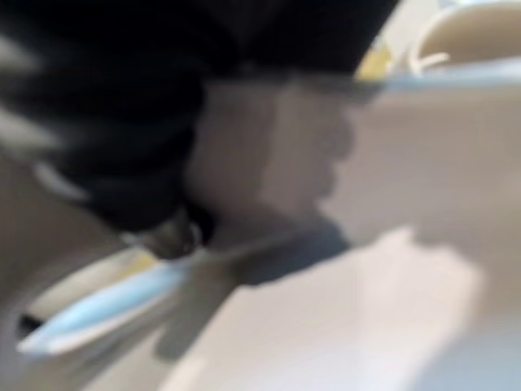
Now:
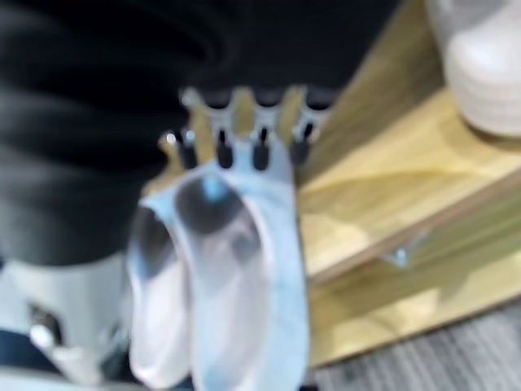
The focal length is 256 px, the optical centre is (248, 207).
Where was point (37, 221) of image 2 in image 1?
moved
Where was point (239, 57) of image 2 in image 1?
moved
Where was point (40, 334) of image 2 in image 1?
moved
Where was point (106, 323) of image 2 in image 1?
moved
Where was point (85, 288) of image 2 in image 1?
moved
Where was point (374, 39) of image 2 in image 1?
moved
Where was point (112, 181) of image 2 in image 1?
on the gripper
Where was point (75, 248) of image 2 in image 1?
on the gripper
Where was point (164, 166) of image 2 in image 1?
on the gripper
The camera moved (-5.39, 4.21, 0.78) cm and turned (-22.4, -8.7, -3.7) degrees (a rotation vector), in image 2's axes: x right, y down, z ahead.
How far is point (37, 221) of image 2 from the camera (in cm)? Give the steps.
In image 1: it moved, so can't triangulate
Depth ≈ 6.5 cm
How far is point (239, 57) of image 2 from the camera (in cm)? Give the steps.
In image 1: it moved, so can't triangulate
Depth ≈ 6.5 cm
